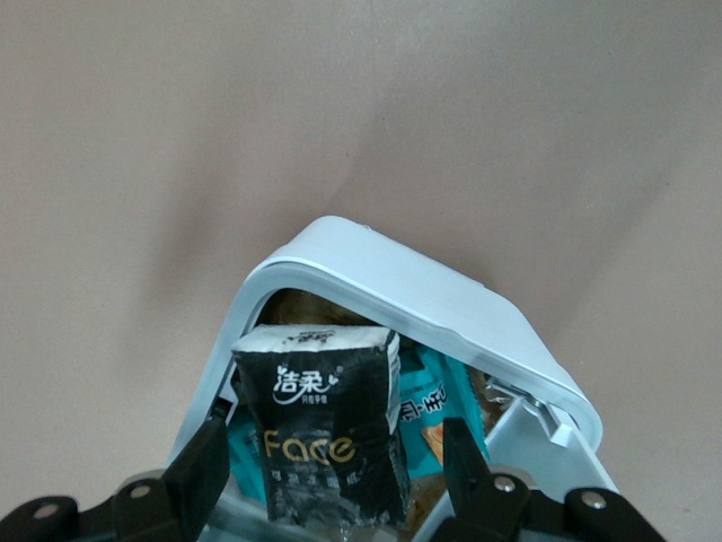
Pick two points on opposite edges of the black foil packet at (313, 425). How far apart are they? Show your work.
Actual size ≈ 5.0 cm
Edge pixels: (257, 429), (398, 420)
Size in the image = √((398 − 257)² + (429 − 420)²) = 141 px
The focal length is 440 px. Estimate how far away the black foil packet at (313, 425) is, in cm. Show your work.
Distance from the camera = focal length × actual size ÷ size in the image = 440 × 5.0 ÷ 141 = 15.6 cm
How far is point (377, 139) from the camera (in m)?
0.251
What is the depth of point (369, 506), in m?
0.160
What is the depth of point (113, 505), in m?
0.103
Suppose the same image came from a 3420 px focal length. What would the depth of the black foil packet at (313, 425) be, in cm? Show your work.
Distance from the camera = focal length × actual size ÷ size in the image = 3420 × 5.0 ÷ 141 = 121.3 cm
